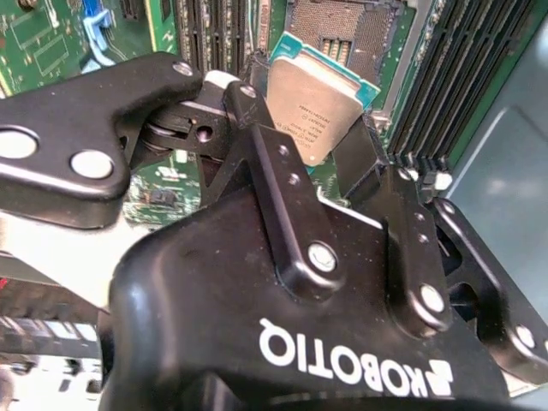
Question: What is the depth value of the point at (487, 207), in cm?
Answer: Estimated at 18.3cm.

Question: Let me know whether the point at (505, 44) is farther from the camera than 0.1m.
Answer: yep

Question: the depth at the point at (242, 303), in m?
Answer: Maybe 0.054m.

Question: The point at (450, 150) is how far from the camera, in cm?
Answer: Around 20.2cm.

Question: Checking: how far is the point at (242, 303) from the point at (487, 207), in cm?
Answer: Estimated: 17.8cm.

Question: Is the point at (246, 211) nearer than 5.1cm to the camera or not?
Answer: nope

